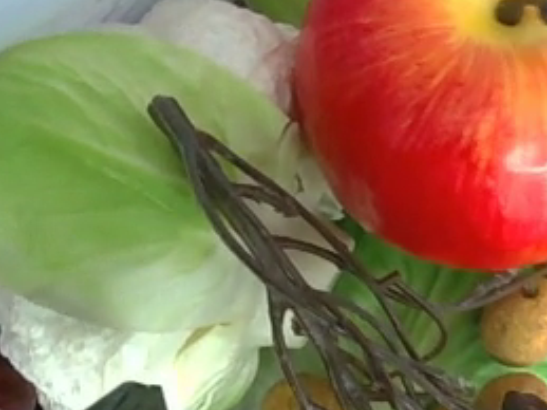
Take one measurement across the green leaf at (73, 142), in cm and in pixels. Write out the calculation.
Real size ~ 4.8 cm
Endpoints: (25, 297), (108, 33)
Apparent size = sqrt((108 - 25)**2 + (297 - 33)**2) = 277 px
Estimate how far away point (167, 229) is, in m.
0.144
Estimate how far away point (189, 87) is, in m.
0.151
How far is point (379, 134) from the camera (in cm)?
14.8
